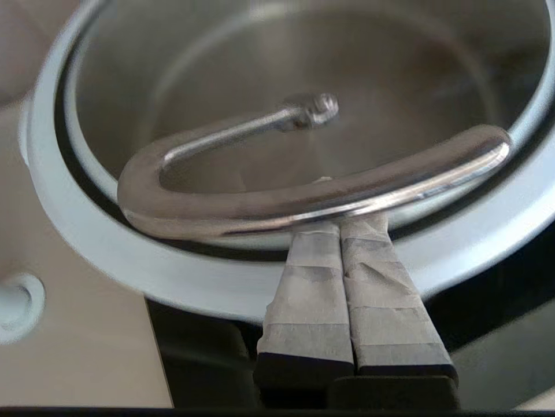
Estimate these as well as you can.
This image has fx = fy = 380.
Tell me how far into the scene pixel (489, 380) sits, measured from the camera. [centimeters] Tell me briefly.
The estimated depth of pixel (489, 380) from the camera is 24 cm.
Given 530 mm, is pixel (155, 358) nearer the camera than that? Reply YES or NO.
YES
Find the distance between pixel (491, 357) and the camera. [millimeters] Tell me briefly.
Pixel (491, 357) is at a depth of 246 mm.
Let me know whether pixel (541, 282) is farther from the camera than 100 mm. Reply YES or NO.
YES
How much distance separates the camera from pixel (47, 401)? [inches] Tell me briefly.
Pixel (47, 401) sits 12 in from the camera.
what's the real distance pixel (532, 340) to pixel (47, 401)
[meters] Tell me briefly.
The distance separating pixel (532, 340) and pixel (47, 401) is roughly 0.36 m.
